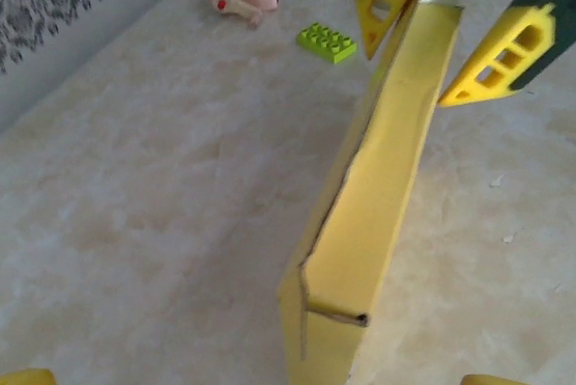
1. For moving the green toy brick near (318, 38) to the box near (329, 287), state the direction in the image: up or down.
down
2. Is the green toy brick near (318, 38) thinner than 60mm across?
yes
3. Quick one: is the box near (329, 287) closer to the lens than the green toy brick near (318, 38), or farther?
closer
